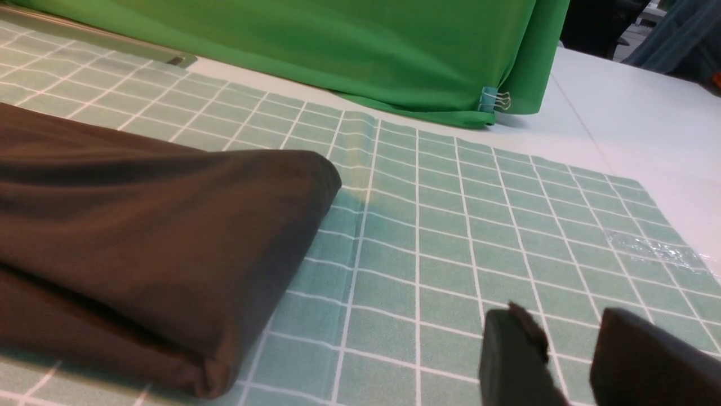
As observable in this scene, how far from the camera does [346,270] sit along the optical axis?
14.90 inches

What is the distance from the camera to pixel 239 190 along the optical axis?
355 millimetres

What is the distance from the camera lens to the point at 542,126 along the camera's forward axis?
28.54 inches

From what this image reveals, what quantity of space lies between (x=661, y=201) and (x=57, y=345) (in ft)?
2.007

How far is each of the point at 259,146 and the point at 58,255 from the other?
0.825ft

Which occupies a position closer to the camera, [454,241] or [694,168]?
[454,241]

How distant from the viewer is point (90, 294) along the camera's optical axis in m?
0.261

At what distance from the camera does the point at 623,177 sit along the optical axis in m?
0.638

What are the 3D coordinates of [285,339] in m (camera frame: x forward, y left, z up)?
(0.312, 0.052, -0.078)

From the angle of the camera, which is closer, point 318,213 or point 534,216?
point 318,213

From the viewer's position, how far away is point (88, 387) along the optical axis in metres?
0.260

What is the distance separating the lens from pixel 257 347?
30.4cm

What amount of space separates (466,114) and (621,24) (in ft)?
6.870

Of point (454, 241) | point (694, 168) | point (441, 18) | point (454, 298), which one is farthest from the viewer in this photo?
point (694, 168)

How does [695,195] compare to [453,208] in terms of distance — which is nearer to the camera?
[453,208]

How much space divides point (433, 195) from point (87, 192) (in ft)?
0.973

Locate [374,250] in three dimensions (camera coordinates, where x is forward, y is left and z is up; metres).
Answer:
(0.406, -0.003, -0.030)

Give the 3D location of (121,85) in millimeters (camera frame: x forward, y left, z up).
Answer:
(542, 262, 134)

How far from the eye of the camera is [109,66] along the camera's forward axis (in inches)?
22.50

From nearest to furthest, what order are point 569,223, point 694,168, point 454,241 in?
point 454,241 < point 569,223 < point 694,168

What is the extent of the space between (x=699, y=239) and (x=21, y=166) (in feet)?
1.998

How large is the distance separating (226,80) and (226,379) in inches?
17.23

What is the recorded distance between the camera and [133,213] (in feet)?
1.039
